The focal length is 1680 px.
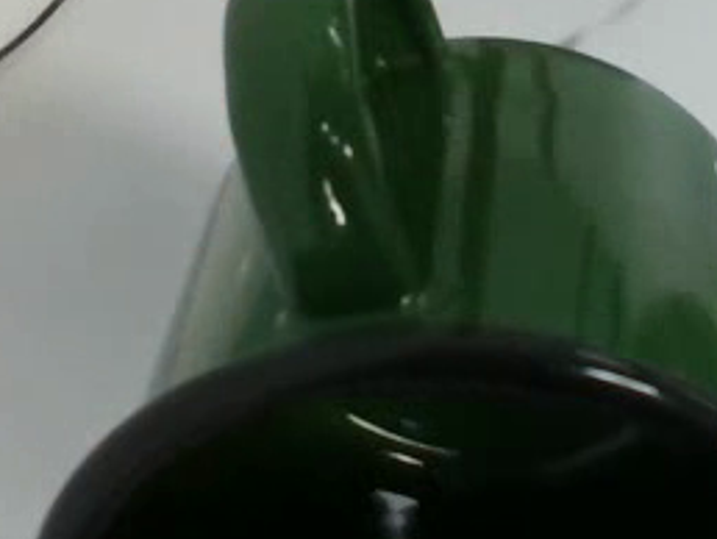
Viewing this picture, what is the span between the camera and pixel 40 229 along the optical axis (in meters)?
0.458

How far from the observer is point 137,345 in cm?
45.4

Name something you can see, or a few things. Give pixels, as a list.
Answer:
- green mug (473, 276)

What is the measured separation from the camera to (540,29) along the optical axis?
450mm

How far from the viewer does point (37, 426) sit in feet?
1.491
